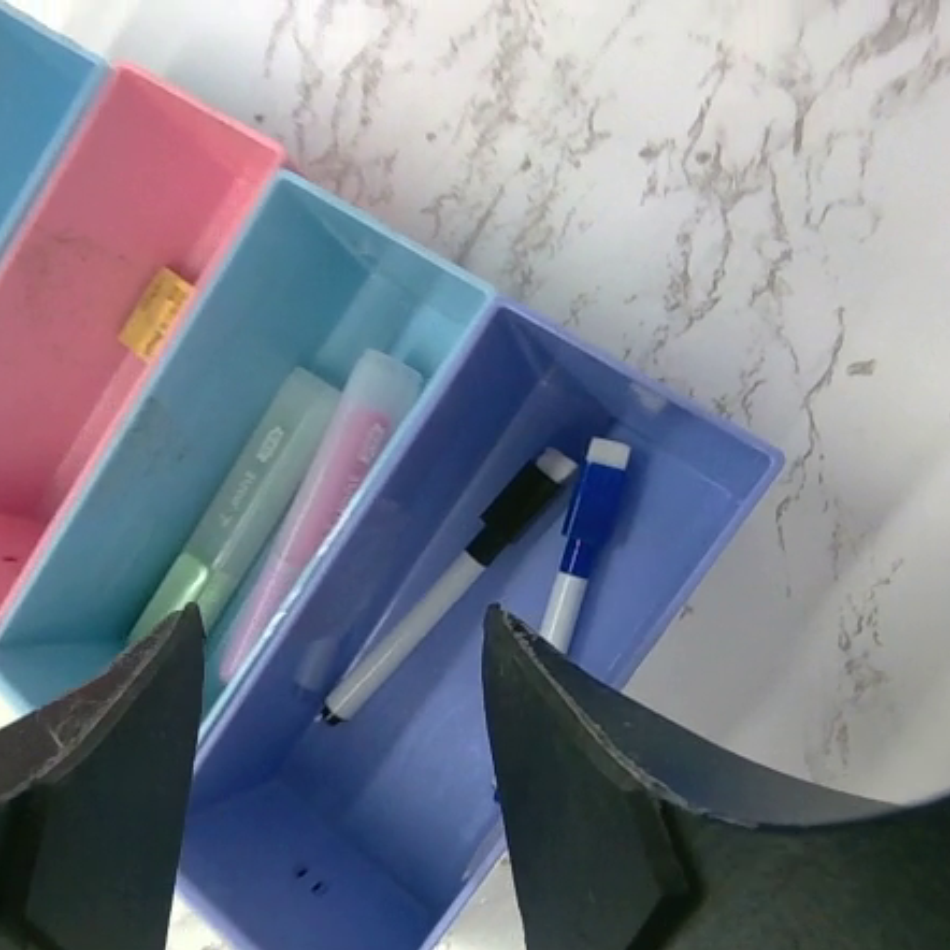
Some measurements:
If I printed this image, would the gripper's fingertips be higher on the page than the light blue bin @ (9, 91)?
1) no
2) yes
1
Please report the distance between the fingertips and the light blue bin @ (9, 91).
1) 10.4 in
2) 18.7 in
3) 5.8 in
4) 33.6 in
1
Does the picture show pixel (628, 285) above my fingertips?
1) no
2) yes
2
